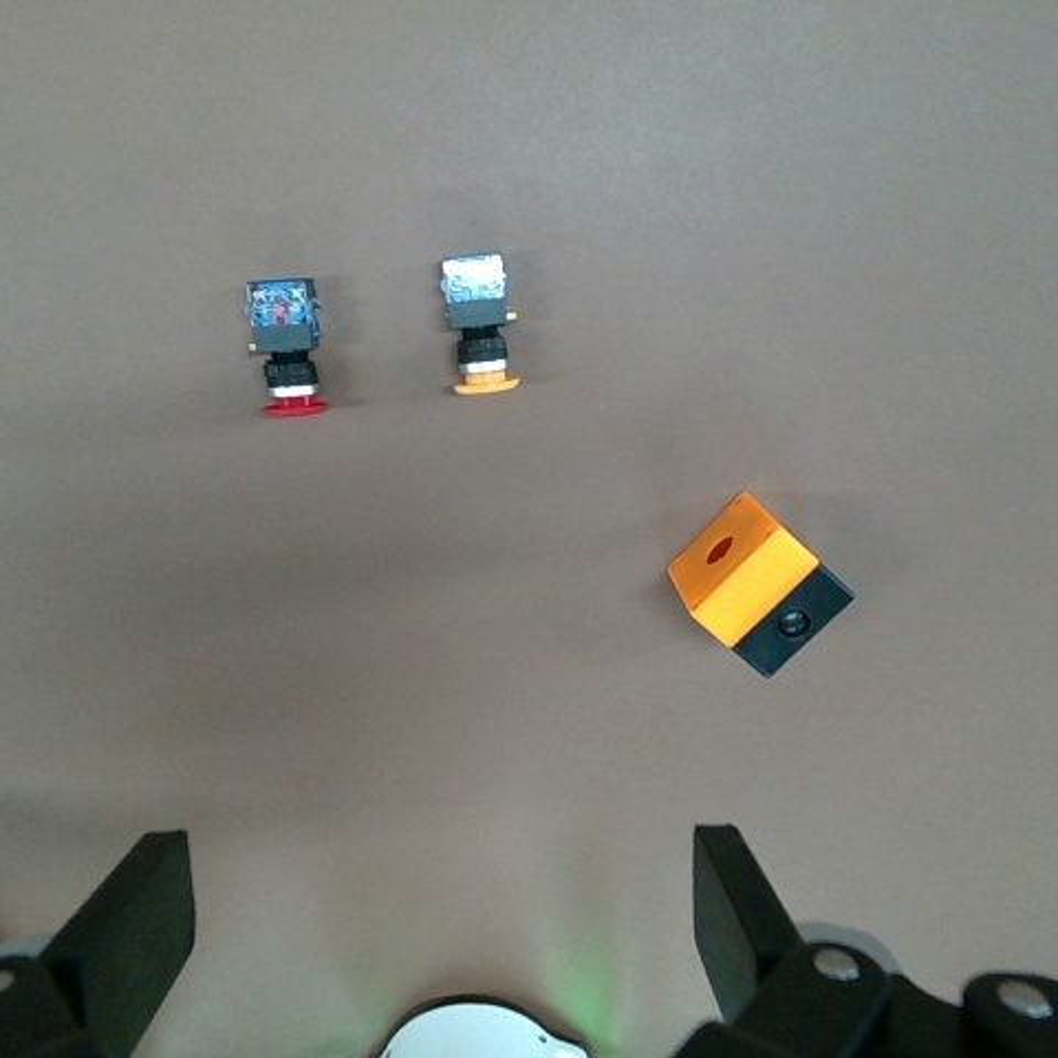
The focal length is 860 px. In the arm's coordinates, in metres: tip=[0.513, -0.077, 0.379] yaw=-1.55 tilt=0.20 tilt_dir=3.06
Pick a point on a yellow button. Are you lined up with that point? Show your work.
Yellow button: at (483, 325)
Where the gripper would land: (486, 438)
Gap right in the picture ≈ -0.001 m
Gap up in the picture ≈ 0.070 m
Picture right, in the arm's axes = (cos(yaw), sin(yaw)) = (cos(-1.55), sin(-1.55)) = (0.021, -1.000)
Picture up, in the arm's axes = (-sin(yaw), cos(yaw)) = (1.000, 0.021)
Move = gap right · picture right + gap up · picture up = -0.001 · (0.021, -1.000) + 0.070 · (1.000, 0.021) = (0.070, 0.002) m
Goal = tip + move = (0.513, -0.077) + (0.070, 0.002) = (0.583, -0.075) m
Distance to move = √(0.070² + 0.002²) = 0.070 m
Lined up (within 0.02 m)? 0.070 ≥ 0.02, so no
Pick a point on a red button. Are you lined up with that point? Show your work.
Red button: at (285, 342)
Where the gripper would land: (486, 438)
Gap right in the picture ≈ -0.113 m
Gap up in the picture ≈ 0.063 m
Picture right, in the arm's axes = (cos(yaw), sin(yaw)) = (cos(-1.55), sin(-1.55)) = (0.021, -1.000)
Picture up, in the arm's axes = (-sin(yaw), cos(yaw)) = (1.000, 0.021)
Move = gap right · picture right + gap up · picture up = -0.113 · (0.021, -1.000) + 0.063 · (1.000, 0.021) = (0.061, 0.114) m
Goal = tip + move = (0.513, -0.077) + (0.061, 0.114) = (0.574, 0.037) m
Distance to move = √(0.061² + 0.114²) = 0.129 m
Lined up (within 0.02 m)? 0.129 ≥ 0.02, so no
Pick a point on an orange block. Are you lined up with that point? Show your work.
Orange block: at (754, 580)
Where the gripper would land: (486, 438)
Gap right in the picture ≈ 0.152 m
Gap up in the picture ≈ -0.068 m
Picture right, in the arm's axes = (cos(yaw), sin(yaw)) = (cos(-1.55), sin(-1.55)) = (0.021, -1.000)
Picture up, in the arm's axes = (-sin(yaw), cos(yaw)) = (1.000, 0.021)
Move = gap right · picture right + gap up · picture up = 0.152 · (0.021, -1.000) + (-0.068) · (1.000, 0.021) = (-0.065, -0.153) m
Goal = tip + move = (0.513, -0.077) + (-0.065, -0.153) = (0.448, -0.230) m
Distance to move = √((-0.065)² + (-0.153)²) = 0.166 m
Lined up (within 0.02 m)? 0.166 ≥ 0.02, so no
